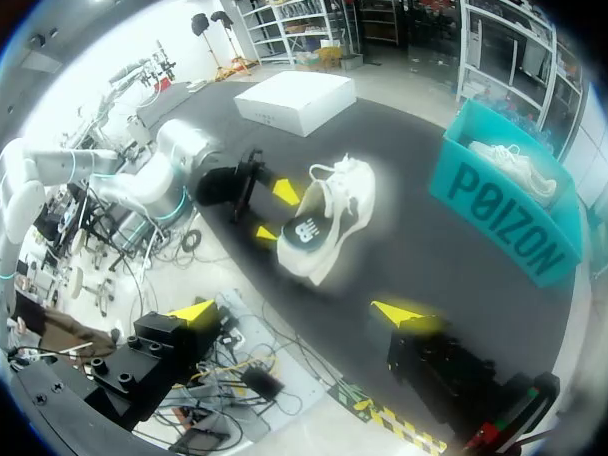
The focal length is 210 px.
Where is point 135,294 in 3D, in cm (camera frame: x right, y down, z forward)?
(-149.2, 59.5, 136.7)

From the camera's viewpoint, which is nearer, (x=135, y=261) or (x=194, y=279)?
(x=194, y=279)

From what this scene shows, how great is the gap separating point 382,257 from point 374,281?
0.049m

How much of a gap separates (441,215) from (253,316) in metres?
0.968

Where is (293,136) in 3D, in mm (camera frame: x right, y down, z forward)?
(-31, -287, 620)

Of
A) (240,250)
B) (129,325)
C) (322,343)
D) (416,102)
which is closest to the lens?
(322,343)

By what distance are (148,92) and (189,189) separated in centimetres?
438.1

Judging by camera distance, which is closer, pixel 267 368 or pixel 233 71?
pixel 267 368

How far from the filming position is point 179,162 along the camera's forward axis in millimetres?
344

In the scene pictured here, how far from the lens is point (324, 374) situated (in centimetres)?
86.4

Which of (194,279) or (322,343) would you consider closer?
(322,343)

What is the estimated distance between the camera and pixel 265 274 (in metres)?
0.409

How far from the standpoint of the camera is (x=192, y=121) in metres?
0.940

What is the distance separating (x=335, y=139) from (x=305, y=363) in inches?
38.29

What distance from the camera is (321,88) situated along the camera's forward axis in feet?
1.890

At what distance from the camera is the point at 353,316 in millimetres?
334

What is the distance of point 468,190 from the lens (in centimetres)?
31.6

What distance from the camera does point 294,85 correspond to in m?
0.633

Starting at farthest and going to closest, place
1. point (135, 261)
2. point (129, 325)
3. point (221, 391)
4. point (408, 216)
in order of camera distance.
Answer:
point (135, 261)
point (129, 325)
point (221, 391)
point (408, 216)

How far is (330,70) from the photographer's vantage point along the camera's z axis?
2.733m

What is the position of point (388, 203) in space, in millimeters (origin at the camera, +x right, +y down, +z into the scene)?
(183, -53, 430)

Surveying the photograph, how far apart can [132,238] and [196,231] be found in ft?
2.464

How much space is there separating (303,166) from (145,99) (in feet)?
14.132
